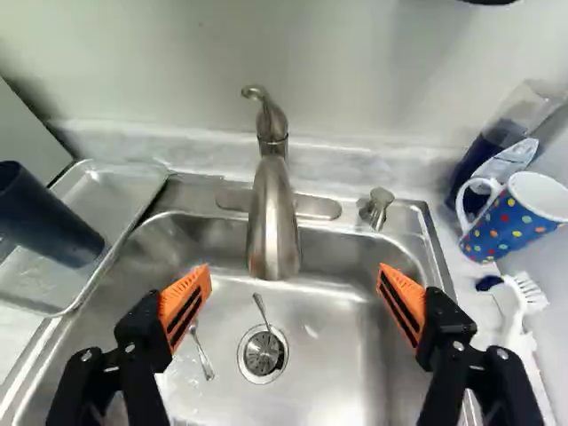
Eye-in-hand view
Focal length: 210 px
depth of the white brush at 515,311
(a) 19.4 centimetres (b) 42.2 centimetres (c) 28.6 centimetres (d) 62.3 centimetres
c

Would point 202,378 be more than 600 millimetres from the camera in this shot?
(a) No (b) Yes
a

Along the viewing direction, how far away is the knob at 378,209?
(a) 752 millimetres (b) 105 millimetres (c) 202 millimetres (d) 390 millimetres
d

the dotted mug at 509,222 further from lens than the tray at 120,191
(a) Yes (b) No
b

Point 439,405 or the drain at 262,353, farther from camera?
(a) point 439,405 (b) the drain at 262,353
b

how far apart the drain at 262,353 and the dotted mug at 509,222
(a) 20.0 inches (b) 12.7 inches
a

